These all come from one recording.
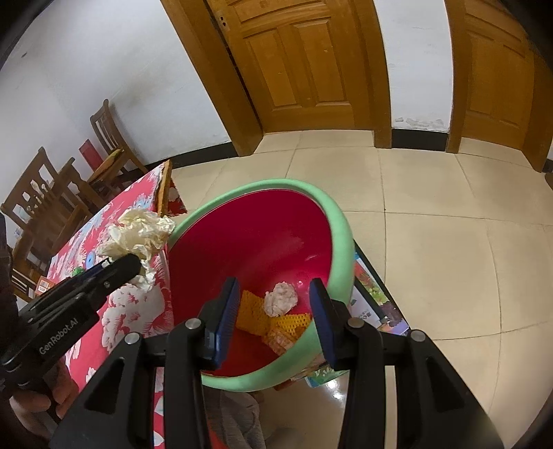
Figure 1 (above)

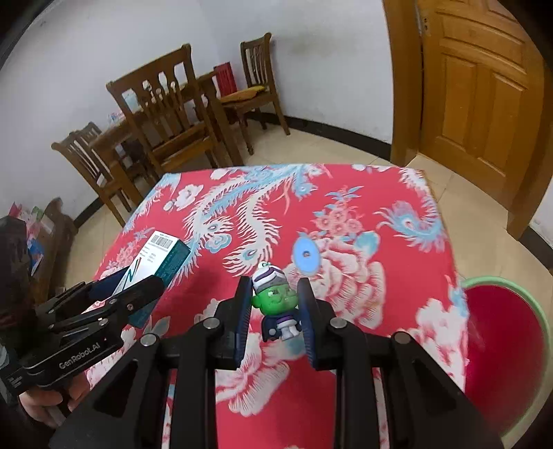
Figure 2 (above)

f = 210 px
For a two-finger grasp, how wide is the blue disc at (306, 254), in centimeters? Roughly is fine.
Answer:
My estimate is 3 centimetres.
